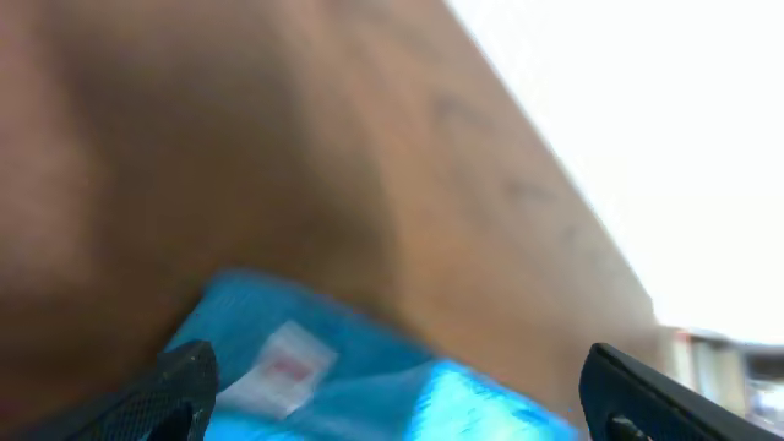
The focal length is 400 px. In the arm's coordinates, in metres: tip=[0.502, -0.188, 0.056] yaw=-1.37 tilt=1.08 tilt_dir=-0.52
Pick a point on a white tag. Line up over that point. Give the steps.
White tag: pixel (273, 390)
Spot straight below the gripper: (257, 352)
Error right in the picture ≈ 0.009 m
Error up in the picture ≈ -0.012 m
Picture right, in the arm's axes = (cos(yaw), sin(yaw)) = (cos(-1.37), sin(-1.37)) = (0.199, -0.980)
Picture up, in the arm's axes = (-sin(yaw), cos(yaw)) = (0.980, 0.199)
Move = error right × picture right + error up × picture up = 0.009 × (0.199, -0.980) + (-0.012) × (0.980, 0.199) = (-0.010, -0.011) m
Goal = tip + move = (0.502, -0.188) + (-0.010, -0.011) = (0.492, -0.199) m
Distance to move = √((-0.010)² + (-0.011)²) = 0.015 m
Already lined up (within 0.02 m)? 0.015 < 0.02, so yes
